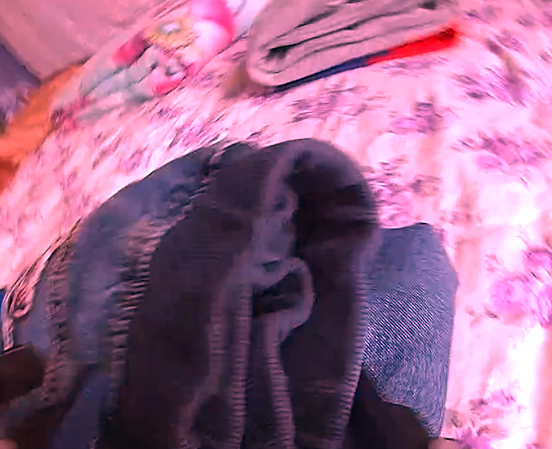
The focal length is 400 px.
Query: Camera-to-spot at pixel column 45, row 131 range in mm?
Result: 810 mm.
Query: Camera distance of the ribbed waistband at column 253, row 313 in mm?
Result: 98 mm.
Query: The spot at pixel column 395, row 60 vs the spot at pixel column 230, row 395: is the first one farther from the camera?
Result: Yes.
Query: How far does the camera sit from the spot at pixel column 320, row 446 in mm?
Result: 85 mm.
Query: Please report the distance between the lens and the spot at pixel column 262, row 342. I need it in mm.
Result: 93 mm.
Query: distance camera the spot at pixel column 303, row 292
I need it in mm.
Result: 103 mm.
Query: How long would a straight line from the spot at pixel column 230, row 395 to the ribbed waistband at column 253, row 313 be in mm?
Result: 22 mm.
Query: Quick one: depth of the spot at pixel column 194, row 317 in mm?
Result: 92 mm.
